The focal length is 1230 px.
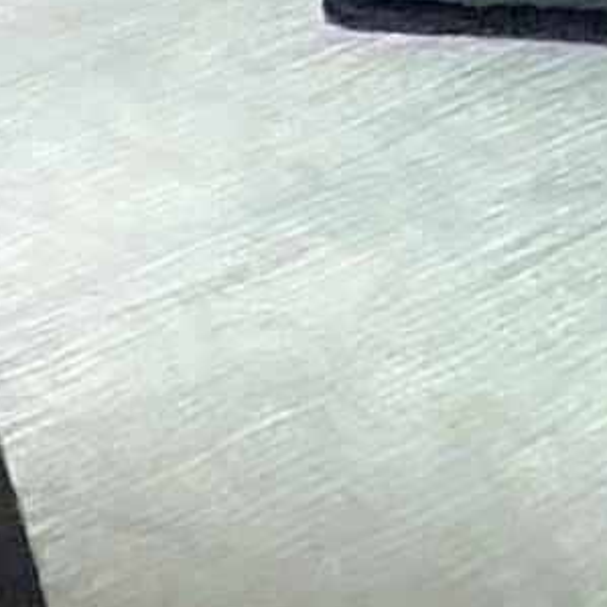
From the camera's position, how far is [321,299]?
48.6 cm

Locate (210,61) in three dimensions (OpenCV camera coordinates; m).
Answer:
(-0.041, -0.106, 0.537)

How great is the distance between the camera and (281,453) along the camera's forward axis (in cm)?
46.0

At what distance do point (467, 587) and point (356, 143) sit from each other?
189 millimetres

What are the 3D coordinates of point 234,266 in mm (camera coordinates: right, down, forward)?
(-27, -15, 490)

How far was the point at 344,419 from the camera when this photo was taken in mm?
468

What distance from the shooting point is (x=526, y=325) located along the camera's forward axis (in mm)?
485

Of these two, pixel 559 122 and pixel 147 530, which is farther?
pixel 559 122

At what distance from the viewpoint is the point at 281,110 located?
1.725 ft

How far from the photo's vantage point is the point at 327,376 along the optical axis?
0.47 m

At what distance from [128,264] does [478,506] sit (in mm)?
164

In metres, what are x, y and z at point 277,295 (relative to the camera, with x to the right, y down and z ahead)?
(-0.010, -0.003, 0.487)

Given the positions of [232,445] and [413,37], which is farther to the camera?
[413,37]

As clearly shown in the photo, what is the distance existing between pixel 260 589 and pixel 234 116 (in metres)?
0.20

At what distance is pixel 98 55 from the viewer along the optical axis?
1.765 feet

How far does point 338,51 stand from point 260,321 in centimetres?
13.7

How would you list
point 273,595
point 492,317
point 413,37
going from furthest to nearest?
point 413,37 → point 492,317 → point 273,595

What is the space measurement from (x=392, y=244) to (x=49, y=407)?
0.487 ft

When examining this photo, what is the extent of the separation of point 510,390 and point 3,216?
0.21 meters

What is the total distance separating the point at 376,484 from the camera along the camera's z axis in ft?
1.50

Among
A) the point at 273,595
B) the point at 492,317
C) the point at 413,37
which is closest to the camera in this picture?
the point at 273,595

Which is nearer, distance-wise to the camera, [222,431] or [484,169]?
[222,431]

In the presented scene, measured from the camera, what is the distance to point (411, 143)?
51.9 centimetres
